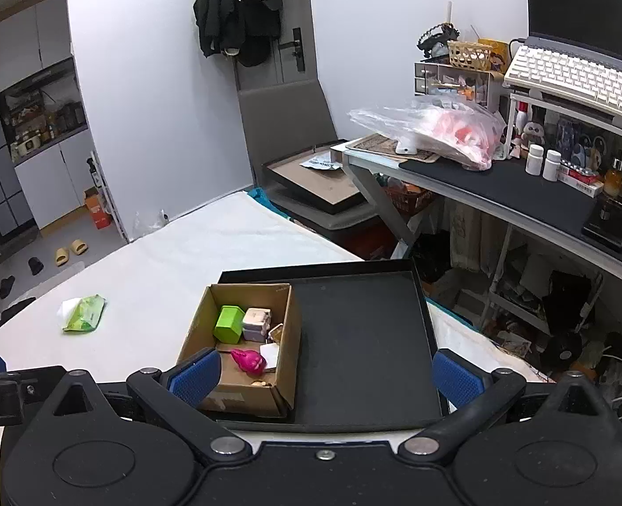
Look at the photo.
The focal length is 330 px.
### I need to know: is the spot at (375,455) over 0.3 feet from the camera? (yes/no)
no

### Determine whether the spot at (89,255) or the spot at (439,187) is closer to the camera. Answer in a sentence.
Between the spot at (89,255) and the spot at (439,187), the one that comes first in depth is the spot at (439,187).

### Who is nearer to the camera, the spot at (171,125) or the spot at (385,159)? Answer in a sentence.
Of the spot at (171,125) and the spot at (385,159), nearest the camera position is the spot at (385,159).

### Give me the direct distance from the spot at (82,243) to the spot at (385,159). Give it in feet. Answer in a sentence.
The estimated distance from the spot at (385,159) to the spot at (82,243) is 7.2 feet.

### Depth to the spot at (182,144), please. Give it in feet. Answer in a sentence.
The z-distance from the camera to the spot at (182,144) is 5.8 feet.

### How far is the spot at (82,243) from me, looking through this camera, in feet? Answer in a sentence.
From the viewpoint of this photo, the spot at (82,243) is 6.3 feet away.

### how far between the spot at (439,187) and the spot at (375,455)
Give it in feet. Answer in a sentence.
The spot at (439,187) and the spot at (375,455) are 1.8 feet apart.

